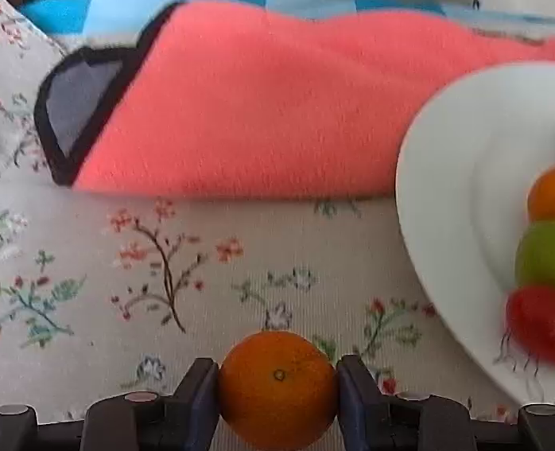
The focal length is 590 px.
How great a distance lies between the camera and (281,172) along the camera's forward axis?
0.757 ft

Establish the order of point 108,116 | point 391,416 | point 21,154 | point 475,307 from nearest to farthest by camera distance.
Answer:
point 391,416, point 475,307, point 108,116, point 21,154

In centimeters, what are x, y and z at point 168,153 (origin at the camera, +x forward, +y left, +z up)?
(22.3, 4.2, 2.8)

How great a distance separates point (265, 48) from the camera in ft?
0.838

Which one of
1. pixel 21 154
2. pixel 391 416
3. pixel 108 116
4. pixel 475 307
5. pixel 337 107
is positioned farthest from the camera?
pixel 21 154

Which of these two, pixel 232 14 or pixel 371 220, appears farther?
pixel 232 14

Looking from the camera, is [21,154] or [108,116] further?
[21,154]

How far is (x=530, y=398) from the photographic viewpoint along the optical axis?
0.537ft

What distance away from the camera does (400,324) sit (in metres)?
0.200

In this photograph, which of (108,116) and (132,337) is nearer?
(132,337)

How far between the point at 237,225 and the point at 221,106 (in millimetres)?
48

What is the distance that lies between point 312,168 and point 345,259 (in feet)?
0.129

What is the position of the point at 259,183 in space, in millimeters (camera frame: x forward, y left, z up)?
(231, 7, 16)

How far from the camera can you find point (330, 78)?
249mm

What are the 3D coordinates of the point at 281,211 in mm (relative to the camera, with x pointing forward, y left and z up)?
(235, -2, 6)

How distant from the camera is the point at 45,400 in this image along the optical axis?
0.595ft

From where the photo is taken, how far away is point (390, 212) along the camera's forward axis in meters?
0.235

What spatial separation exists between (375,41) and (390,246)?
0.351 ft

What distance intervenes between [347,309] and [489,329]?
5.0 cm

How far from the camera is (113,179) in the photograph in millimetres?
220

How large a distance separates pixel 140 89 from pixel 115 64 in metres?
0.028

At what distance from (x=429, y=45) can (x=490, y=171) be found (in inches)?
3.01

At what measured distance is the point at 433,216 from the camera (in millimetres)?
212
